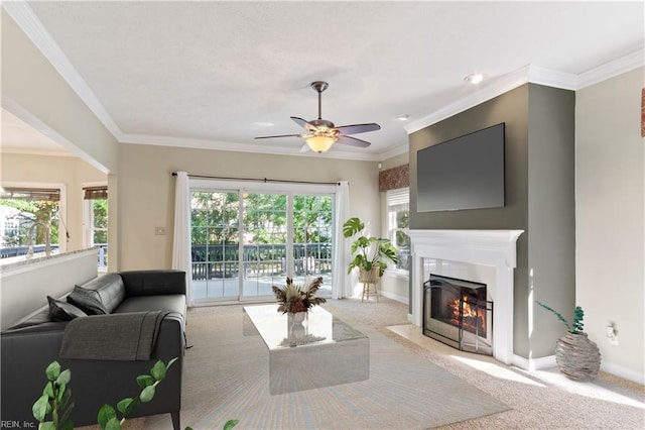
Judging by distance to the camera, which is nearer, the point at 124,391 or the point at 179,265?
the point at 124,391

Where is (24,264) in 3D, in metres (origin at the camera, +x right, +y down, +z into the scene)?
(-2.18, 0.37, 2.67)

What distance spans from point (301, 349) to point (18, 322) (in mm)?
2021

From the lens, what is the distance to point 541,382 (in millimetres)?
3027

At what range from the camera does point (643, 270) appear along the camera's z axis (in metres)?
2.93

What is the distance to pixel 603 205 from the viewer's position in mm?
3219

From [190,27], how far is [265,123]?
2.37 metres

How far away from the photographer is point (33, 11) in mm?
2338

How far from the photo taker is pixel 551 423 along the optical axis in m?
2.39

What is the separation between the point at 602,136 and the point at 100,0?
402 cm

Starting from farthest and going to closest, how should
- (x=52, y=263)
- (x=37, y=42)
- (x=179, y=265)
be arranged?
1. (x=179, y=265)
2. (x=52, y=263)
3. (x=37, y=42)

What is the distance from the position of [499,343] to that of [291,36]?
10.8 feet

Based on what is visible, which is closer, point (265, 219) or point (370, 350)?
point (370, 350)

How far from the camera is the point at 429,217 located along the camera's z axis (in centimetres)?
456

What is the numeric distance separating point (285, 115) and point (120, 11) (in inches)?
92.9

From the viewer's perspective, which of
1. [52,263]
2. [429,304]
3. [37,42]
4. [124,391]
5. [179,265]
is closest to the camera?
[124,391]

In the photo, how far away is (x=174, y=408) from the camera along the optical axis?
2.27 meters

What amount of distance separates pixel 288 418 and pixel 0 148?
268 inches

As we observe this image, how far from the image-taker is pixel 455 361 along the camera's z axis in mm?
3463

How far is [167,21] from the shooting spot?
2473mm

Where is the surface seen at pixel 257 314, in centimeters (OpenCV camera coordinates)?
(-71, 108, 397)

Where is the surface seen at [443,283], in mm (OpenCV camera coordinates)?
(1402, 786, 4211)

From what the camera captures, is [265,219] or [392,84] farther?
[265,219]
